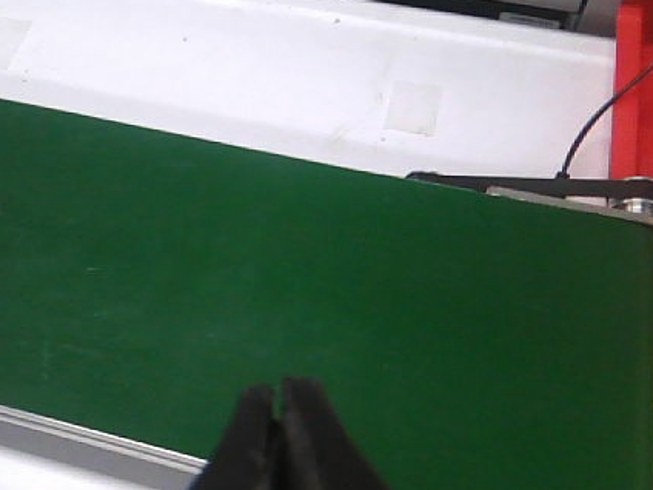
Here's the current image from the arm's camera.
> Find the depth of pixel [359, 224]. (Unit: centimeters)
34.0 cm
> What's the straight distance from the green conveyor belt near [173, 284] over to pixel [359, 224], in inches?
3.4 in
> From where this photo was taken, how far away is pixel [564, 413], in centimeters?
29.8 cm
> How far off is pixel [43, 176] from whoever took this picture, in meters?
0.351 m
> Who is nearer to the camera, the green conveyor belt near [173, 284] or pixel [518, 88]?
the green conveyor belt near [173, 284]
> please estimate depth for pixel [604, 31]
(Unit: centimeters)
50.7 cm
